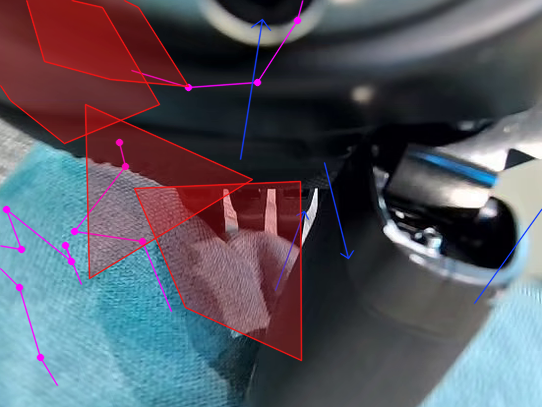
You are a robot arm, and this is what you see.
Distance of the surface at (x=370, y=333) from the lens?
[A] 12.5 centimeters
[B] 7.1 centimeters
B
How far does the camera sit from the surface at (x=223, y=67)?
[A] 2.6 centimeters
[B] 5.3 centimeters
B
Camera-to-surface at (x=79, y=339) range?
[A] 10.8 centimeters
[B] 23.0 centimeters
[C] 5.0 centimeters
A
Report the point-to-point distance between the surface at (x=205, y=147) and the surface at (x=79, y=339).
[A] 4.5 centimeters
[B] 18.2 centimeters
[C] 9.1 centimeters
C
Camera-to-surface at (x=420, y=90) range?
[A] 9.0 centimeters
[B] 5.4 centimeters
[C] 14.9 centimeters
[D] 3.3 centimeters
B
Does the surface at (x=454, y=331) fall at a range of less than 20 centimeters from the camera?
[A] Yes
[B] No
A
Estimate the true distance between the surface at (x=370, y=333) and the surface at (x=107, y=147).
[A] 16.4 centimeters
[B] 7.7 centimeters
B
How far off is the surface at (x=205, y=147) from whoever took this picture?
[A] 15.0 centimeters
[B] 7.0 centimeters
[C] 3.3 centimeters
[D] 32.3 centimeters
B
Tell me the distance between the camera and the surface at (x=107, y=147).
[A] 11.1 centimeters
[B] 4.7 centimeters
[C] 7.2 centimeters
C
